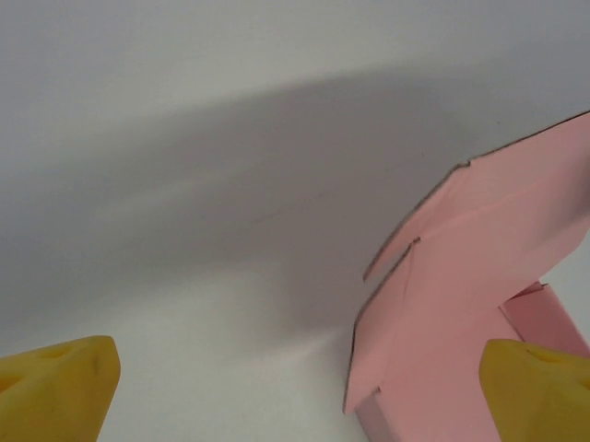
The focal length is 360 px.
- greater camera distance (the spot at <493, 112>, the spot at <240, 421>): The spot at <493, 112>
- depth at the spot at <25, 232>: 197 millimeters
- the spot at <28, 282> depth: 190 millimeters
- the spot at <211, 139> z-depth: 250 millimeters
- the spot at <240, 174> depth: 248 millimeters
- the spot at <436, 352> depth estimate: 247 millimeters
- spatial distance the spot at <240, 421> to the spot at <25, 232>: 158 millimeters
